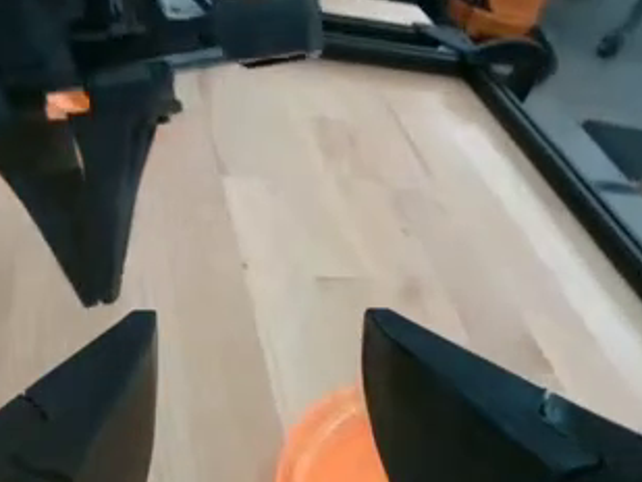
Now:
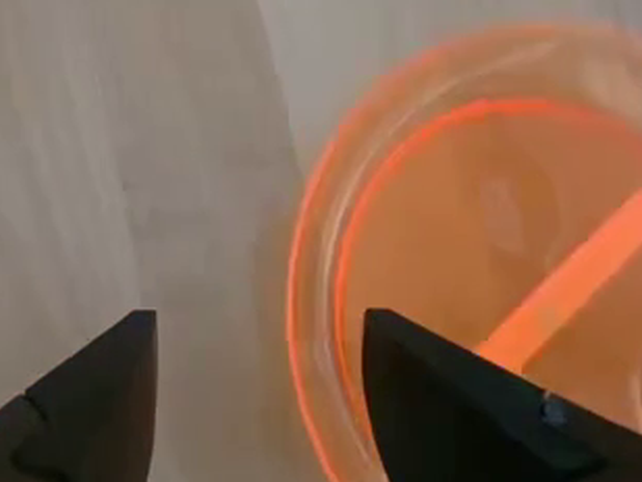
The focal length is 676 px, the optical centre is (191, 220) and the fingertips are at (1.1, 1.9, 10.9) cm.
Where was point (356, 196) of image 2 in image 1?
[311, 464]
